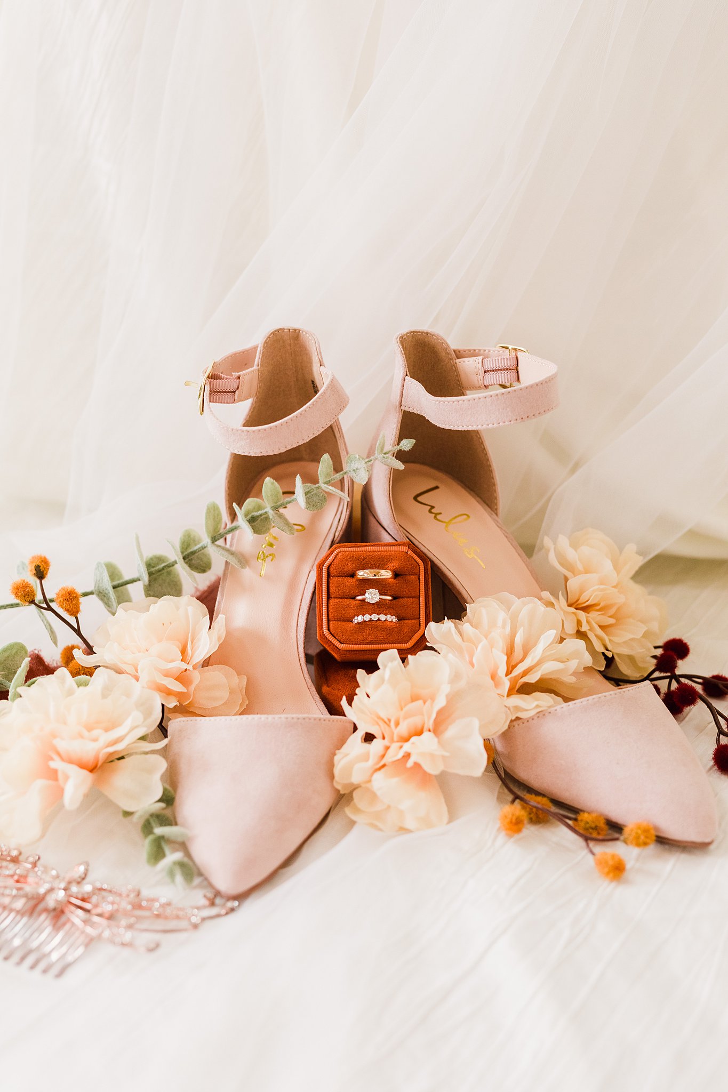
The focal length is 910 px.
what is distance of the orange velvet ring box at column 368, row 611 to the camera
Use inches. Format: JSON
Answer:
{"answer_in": 15.5}
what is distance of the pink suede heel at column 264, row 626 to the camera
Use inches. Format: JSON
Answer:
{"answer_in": 16.1}
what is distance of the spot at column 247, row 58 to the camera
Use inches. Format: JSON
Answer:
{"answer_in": 17.7}
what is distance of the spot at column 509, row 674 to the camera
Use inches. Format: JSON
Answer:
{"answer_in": 14.1}
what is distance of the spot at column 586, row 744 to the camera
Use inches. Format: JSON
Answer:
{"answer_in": 13.4}
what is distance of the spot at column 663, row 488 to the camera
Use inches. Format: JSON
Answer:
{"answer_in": 18.4}
